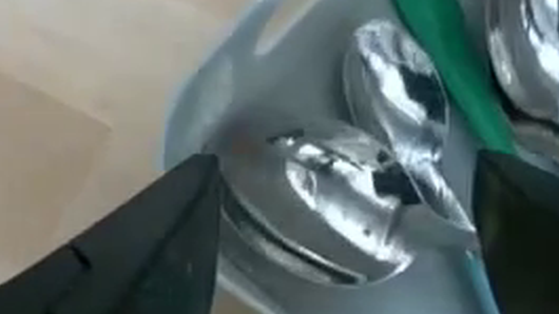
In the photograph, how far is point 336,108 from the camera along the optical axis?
0.620 ft

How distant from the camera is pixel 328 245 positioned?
16.1 centimetres

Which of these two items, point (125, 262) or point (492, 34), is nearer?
point (125, 262)

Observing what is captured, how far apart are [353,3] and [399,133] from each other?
4.4cm

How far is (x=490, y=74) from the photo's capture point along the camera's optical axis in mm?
190

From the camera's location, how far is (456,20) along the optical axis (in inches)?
7.52

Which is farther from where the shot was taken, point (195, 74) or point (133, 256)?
point (195, 74)

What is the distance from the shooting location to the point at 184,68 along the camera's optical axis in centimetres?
20.3

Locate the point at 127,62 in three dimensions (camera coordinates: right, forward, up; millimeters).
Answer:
(-44, 202, 28)

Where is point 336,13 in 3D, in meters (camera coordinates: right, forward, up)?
(0.016, 0.194, 0.041)

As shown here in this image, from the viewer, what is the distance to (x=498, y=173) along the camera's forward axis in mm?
97

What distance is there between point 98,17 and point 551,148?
135 mm

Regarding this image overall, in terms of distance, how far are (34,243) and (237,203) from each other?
63 mm

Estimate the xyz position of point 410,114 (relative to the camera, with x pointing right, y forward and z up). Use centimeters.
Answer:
(3.3, 17.4, 1.1)

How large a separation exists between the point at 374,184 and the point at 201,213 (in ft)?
0.257

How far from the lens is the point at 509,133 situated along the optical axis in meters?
0.187

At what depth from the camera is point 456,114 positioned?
7.47 inches

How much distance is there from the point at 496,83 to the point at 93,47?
0.381 feet

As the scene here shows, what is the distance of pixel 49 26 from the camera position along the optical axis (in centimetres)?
20.1

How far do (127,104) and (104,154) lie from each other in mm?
16

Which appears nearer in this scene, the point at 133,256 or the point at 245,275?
the point at 133,256
